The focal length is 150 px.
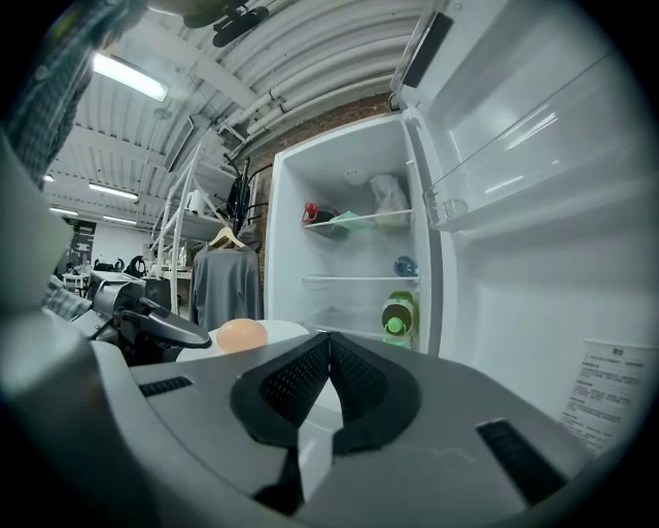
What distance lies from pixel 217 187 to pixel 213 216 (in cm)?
39.7

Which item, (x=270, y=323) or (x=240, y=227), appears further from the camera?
(x=240, y=227)

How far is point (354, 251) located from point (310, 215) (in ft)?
1.099

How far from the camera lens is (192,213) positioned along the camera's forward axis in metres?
0.867

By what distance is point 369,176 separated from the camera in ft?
1.883

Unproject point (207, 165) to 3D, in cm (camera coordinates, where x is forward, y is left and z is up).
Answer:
(93.1, 98.3, 76.8)

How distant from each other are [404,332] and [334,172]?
0.597 meters

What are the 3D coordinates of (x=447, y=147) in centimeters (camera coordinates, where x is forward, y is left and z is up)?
(16.2, -16.5, 16.3)

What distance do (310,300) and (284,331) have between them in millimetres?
448

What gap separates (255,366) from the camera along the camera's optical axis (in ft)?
0.197

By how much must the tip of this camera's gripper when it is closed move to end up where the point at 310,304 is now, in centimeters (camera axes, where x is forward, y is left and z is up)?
(52.9, 7.9, -12.5)

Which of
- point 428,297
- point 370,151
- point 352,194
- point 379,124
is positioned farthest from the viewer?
point 352,194

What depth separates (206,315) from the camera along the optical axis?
662 millimetres

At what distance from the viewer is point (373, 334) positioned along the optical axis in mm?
439

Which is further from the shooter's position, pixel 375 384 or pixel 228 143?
pixel 228 143

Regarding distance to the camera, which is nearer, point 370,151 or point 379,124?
point 379,124

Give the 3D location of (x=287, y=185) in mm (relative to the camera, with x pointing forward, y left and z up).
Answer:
(522, 157, 278)

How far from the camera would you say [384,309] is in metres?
0.434

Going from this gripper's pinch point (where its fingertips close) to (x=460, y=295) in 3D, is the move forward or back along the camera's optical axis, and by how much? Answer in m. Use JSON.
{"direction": "forward", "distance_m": 0.043}

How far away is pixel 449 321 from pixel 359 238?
0.657m

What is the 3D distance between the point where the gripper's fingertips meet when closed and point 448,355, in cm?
17.3

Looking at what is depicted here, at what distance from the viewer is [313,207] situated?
1.774ft

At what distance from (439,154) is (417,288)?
0.406 metres

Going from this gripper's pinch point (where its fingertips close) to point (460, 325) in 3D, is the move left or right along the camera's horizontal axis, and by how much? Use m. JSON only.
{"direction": "right", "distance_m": 0.159}

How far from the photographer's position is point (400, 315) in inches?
15.74

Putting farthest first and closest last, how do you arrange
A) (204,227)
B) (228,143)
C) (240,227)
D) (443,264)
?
1. (228,143)
2. (204,227)
3. (240,227)
4. (443,264)

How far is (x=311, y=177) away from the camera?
1.944ft
